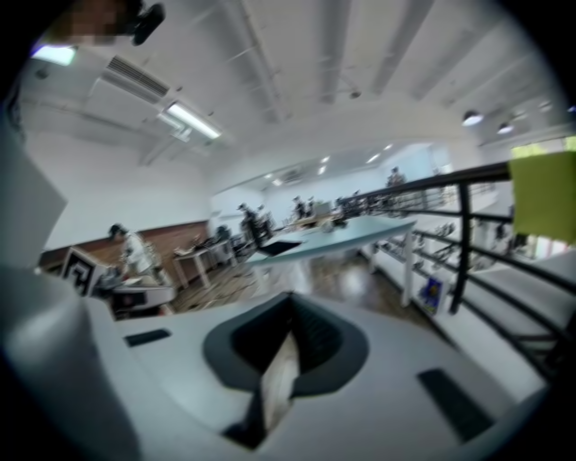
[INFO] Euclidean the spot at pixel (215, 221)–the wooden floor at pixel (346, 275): 3.78m
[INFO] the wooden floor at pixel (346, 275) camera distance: 1.68m
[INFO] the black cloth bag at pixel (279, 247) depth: 1.01m
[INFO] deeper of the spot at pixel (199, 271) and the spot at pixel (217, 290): The spot at pixel (199, 271)
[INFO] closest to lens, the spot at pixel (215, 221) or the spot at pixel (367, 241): The spot at pixel (367, 241)
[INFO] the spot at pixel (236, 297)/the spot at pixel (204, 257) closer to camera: The spot at pixel (236, 297)
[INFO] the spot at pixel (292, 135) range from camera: 3.05m
